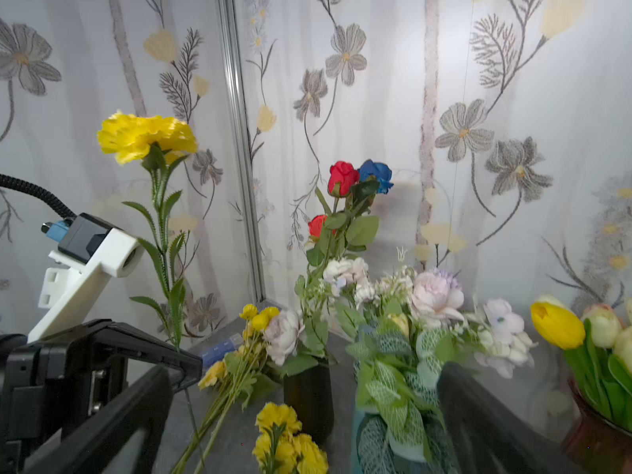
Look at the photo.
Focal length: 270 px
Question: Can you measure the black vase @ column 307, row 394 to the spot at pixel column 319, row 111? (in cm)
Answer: 57.5

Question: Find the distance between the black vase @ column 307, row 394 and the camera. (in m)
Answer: 0.459

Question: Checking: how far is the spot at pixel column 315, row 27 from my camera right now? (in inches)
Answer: 23.9

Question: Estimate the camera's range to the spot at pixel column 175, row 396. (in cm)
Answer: 61.3

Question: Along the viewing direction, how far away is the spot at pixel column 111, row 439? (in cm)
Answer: 6.7

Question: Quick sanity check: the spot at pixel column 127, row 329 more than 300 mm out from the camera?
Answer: No

